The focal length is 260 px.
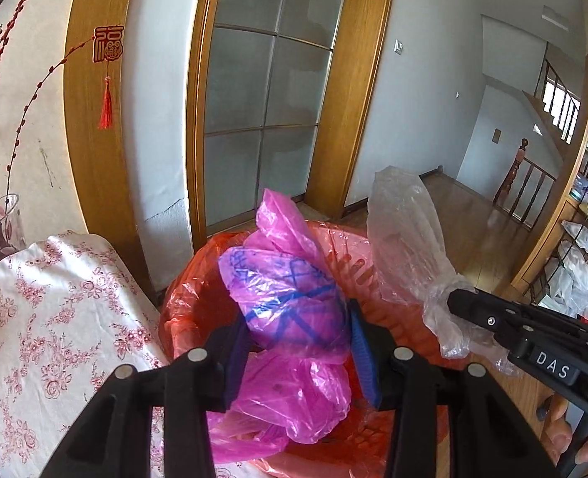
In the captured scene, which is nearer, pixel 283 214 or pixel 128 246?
pixel 283 214

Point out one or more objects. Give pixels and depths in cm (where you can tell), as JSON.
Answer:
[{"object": "red slatted trash basket", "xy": [202, 288], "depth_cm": 21.1}, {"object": "crumpled pink plastic bag", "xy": [289, 288], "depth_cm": 9.4}, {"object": "wood-framed glass door", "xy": [269, 110]}]

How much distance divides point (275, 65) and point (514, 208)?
3748 millimetres

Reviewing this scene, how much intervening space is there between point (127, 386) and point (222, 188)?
51.31 inches

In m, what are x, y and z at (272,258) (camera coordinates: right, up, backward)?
(-0.008, -0.007, -0.099)

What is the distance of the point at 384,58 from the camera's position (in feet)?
3.72

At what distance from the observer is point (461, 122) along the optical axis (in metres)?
2.93

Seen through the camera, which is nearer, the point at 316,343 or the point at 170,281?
the point at 316,343

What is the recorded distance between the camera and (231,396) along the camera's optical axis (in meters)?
0.07

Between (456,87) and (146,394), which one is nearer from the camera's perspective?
(146,394)

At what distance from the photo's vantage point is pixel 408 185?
0.775ft

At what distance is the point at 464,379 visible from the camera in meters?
0.06

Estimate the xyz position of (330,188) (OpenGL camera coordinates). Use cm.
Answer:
(23.2, 32.2, -160.9)

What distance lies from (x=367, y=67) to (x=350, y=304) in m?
1.43

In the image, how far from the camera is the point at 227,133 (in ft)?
3.68

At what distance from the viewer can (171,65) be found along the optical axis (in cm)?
52.3

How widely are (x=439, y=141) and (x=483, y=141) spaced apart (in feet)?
7.32

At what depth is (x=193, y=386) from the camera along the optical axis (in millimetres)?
61
